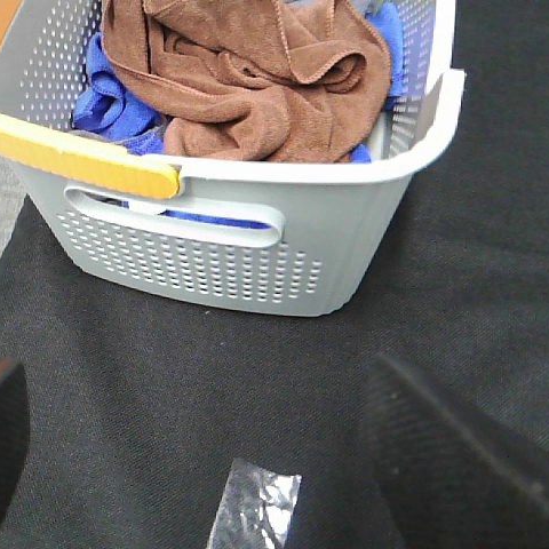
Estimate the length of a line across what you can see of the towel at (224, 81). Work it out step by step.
Actual size ≈ 20.4 cm
Endpoints: (122, 81), (389, 81)
Apparent size = 389 - 122 = 267 px
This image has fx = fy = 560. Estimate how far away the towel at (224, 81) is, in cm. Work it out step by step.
Distance from the camera = focal length × actual size / apparent size = 560 × 20.4 / 267 = 42.8 cm
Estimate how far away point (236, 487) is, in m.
0.365
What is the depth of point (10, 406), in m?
0.108
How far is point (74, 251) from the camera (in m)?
0.406
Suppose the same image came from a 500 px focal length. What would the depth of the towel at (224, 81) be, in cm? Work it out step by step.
Distance from the camera = focal length × actual size / apparent size = 500 × 20.4 / 267 = 38.2 cm
